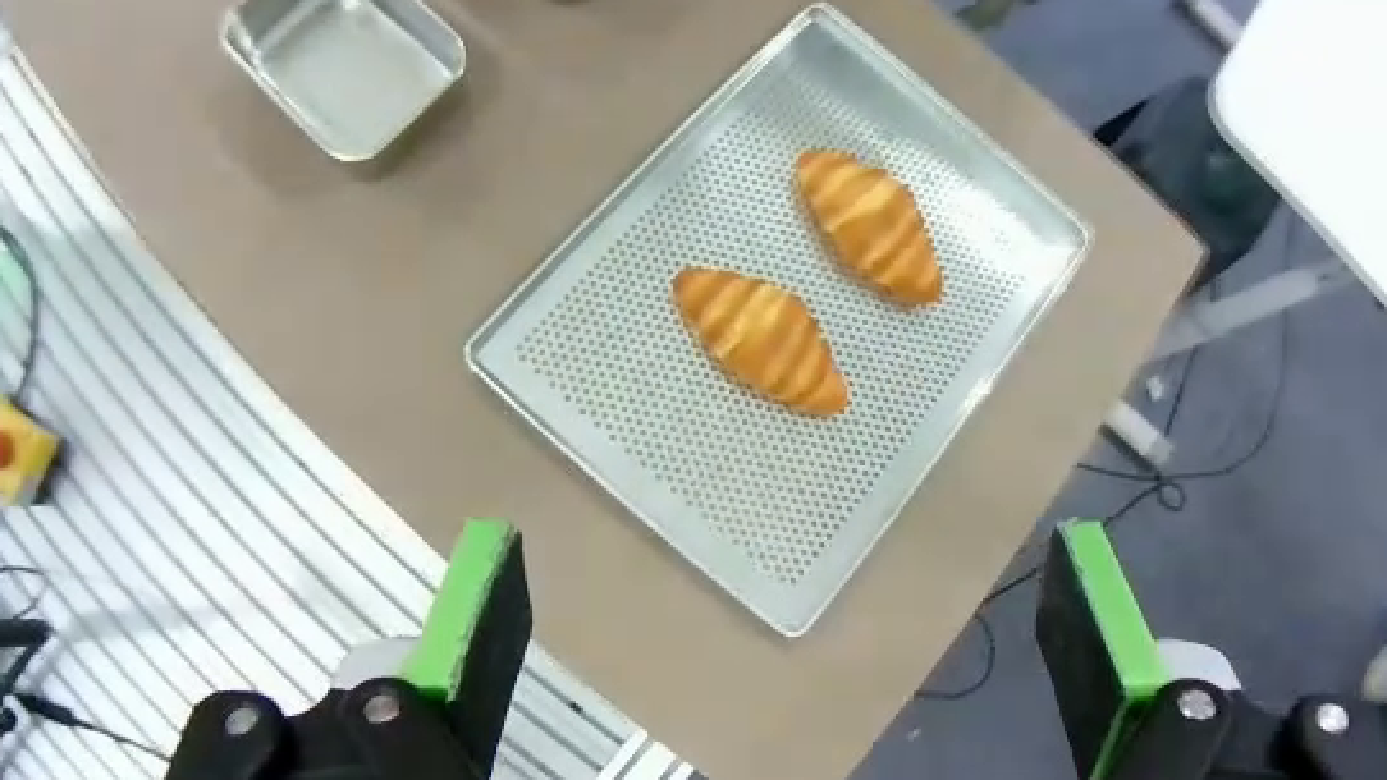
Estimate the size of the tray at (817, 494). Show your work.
True span ≈ 30.8 cm
Opposite edges: (635, 172), (947, 445)
Span in the image = √((947 - 635)² + (445 - 172)²) = 415 px
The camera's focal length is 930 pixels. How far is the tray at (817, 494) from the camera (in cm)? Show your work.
Depth = focal length × true span / span in the image = 930 × 30.8 / 415 = 69.0 cm
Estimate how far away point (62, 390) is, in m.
0.655
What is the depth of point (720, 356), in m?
0.632
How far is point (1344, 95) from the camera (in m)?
0.888
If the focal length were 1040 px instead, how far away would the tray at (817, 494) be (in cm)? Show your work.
Depth = focal length × true span / span in the image = 1040 × 30.8 / 415 = 77.2 cm
